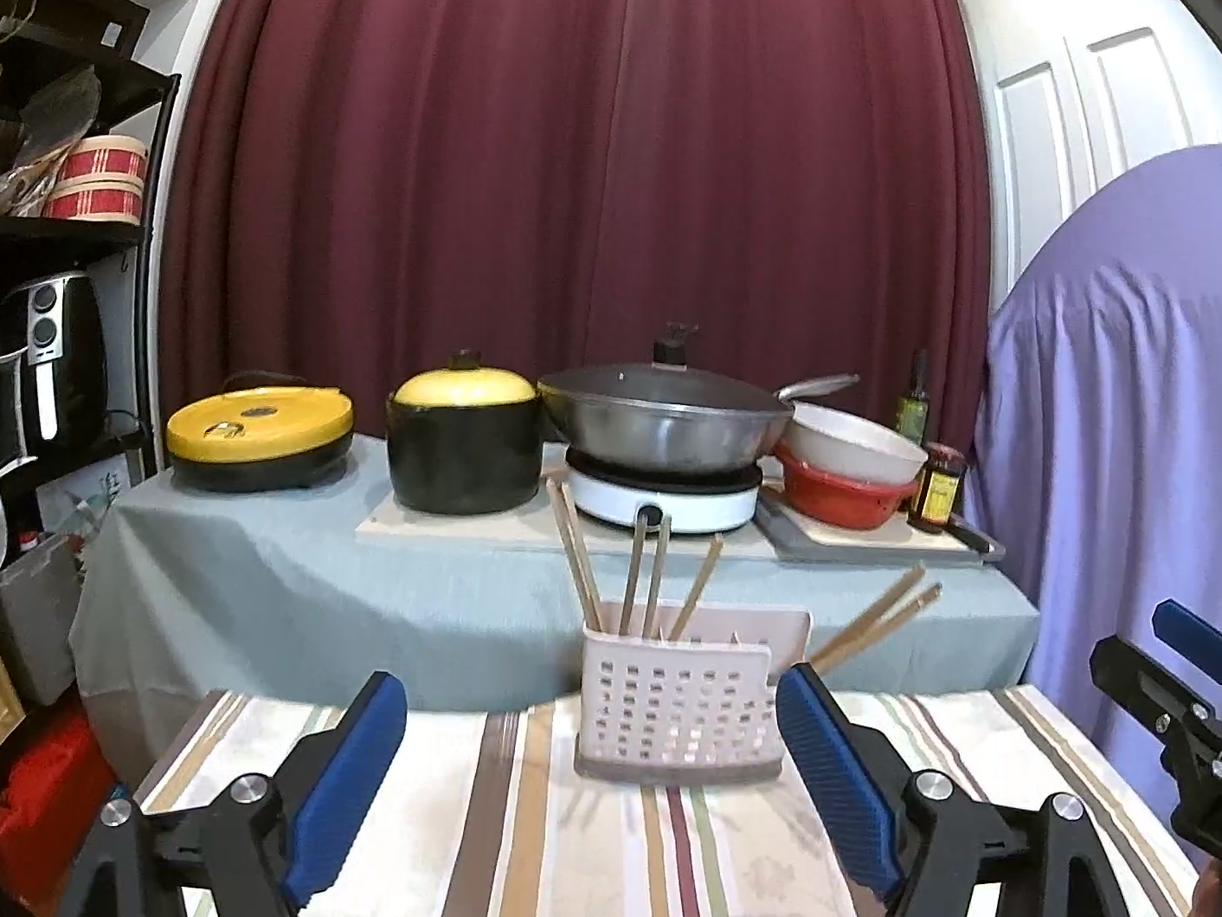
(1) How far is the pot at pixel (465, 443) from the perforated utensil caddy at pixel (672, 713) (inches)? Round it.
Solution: Roughly 16 inches in a straight line.
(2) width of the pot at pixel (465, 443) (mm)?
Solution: roughly 198 millimeters
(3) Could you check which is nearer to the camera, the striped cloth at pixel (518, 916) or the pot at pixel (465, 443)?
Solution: The striped cloth is closer.
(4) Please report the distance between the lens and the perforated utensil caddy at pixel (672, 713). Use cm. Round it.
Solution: Estimated at 39 centimeters.
